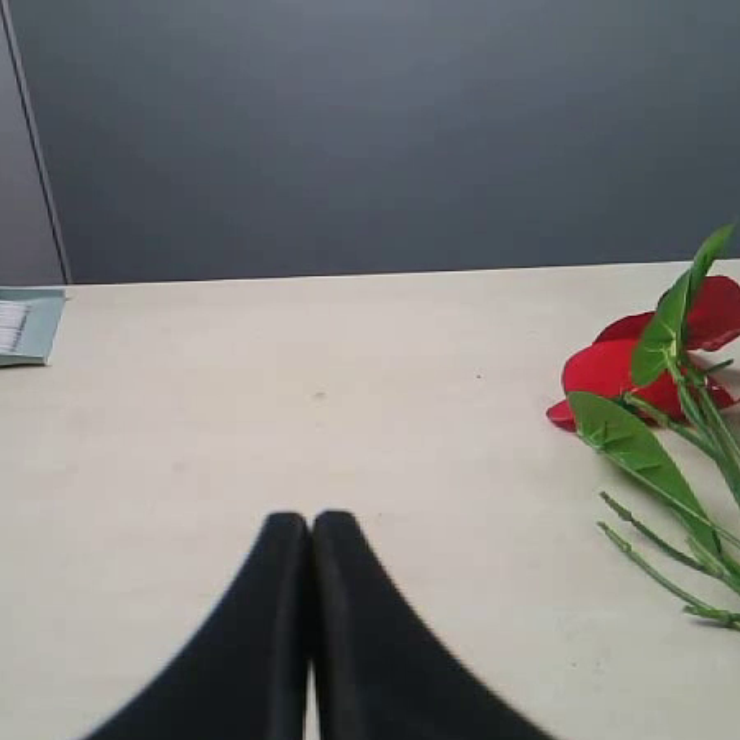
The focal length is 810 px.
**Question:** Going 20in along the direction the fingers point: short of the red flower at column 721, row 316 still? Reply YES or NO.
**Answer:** NO

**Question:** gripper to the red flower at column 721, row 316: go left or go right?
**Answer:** right

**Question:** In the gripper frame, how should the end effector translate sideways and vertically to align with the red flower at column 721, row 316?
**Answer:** right by 9.5in / down by 2.8in

